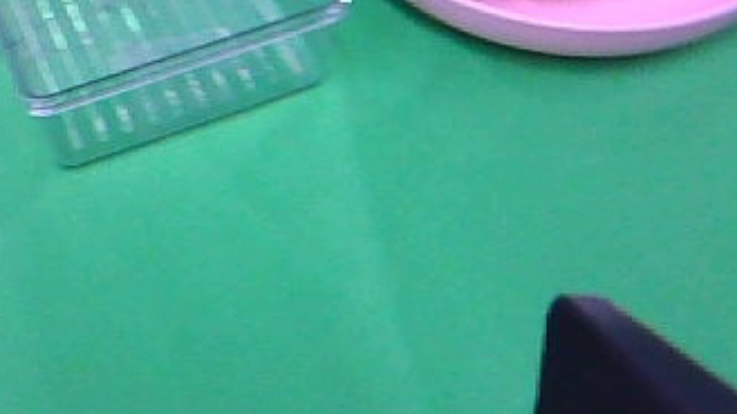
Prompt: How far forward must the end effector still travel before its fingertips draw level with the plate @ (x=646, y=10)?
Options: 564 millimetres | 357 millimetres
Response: 357 millimetres

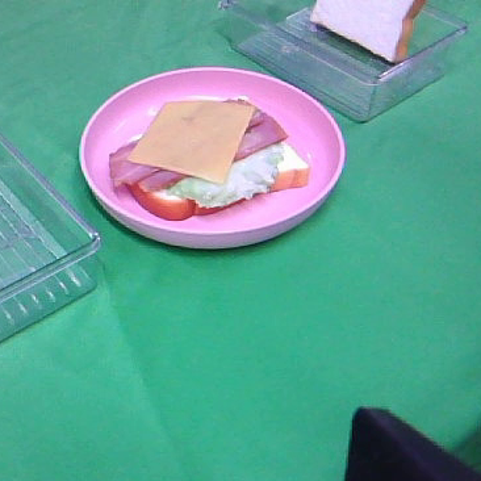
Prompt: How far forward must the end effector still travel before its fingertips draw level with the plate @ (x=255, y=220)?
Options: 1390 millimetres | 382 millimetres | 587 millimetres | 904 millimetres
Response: 382 millimetres

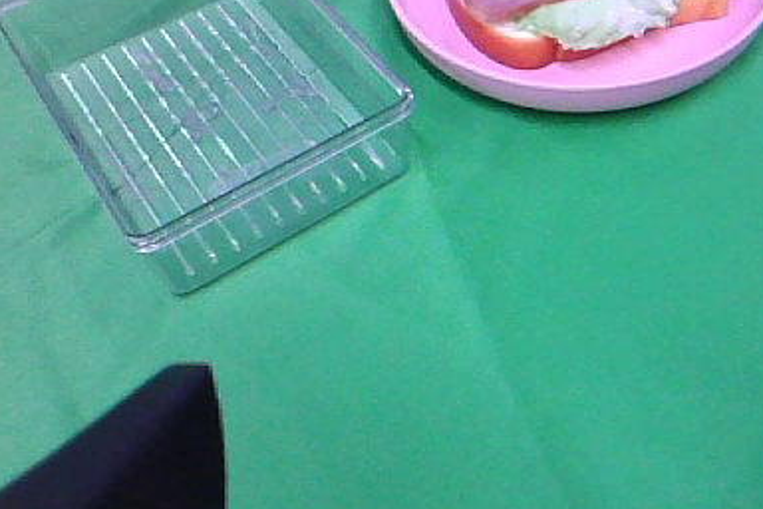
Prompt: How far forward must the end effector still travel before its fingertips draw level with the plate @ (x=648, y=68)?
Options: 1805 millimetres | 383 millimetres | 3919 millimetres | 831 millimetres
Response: 383 millimetres

